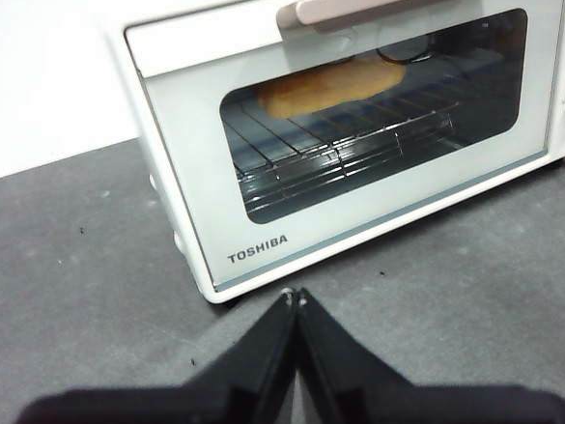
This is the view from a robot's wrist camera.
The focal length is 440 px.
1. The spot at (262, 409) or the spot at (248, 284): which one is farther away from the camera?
the spot at (248, 284)
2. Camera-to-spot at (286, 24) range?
8.6 in
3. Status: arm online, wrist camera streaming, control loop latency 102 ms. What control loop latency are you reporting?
My control loop latency is 102 ms.
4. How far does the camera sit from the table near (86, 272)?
15.5 in
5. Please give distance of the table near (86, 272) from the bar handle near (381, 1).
12.8 in
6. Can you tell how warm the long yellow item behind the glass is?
No, I can't tell its temperature from the photo.
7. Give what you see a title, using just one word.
Toaster
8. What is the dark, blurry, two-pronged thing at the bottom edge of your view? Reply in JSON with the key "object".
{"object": "gripper"}
